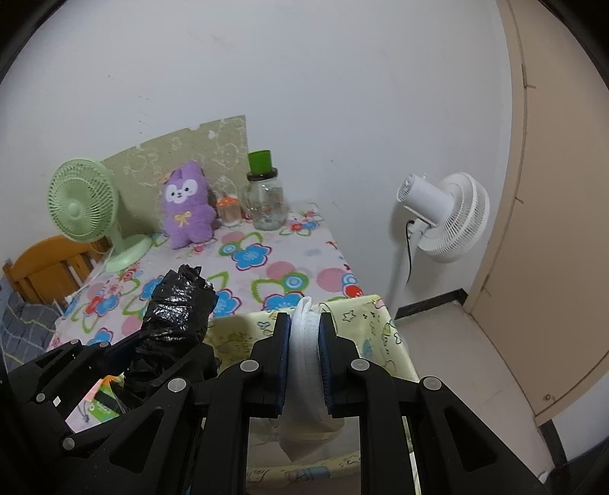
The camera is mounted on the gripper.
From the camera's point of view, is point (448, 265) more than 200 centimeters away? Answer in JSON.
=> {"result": false}
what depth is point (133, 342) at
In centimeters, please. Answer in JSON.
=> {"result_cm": 11.2}
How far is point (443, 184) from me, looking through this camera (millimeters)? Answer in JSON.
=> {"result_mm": 601}
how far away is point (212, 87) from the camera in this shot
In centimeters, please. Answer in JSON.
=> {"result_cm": 45.2}
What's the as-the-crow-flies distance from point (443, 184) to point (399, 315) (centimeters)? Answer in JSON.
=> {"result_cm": 79.9}
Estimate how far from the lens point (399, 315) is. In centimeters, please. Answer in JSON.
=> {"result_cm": 118.6}
